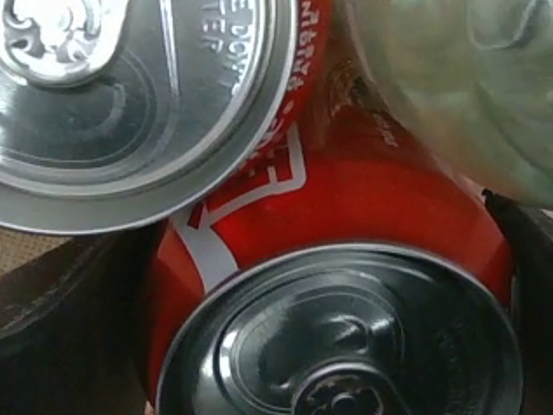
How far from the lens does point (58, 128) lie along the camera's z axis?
83 millimetres

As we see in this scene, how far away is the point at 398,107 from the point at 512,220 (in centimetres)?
4.9

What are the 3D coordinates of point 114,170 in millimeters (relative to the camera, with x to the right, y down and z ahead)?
(-20, -5, 86)

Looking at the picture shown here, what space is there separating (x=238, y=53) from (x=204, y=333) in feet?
0.132

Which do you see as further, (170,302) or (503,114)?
(170,302)

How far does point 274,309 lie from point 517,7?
0.051m

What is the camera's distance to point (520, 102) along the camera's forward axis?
2.81 inches

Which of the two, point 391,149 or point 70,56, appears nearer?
point 70,56

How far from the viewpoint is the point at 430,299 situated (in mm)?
96

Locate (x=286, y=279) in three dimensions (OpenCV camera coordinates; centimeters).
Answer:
(0.2, 1.0, 9.4)

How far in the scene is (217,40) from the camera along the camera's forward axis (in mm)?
78

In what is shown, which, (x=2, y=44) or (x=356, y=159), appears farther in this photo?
(x=356, y=159)

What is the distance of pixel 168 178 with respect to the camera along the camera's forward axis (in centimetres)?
8.6

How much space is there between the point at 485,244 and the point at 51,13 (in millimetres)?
68

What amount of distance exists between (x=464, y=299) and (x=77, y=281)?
0.054 meters

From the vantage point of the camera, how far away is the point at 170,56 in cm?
7.9

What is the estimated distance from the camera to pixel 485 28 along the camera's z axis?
70mm

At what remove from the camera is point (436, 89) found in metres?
0.079

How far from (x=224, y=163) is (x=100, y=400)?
47mm

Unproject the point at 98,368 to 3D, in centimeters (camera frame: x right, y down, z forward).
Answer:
(-2.7, 2.4, 10.9)

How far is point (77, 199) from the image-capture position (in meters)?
0.088
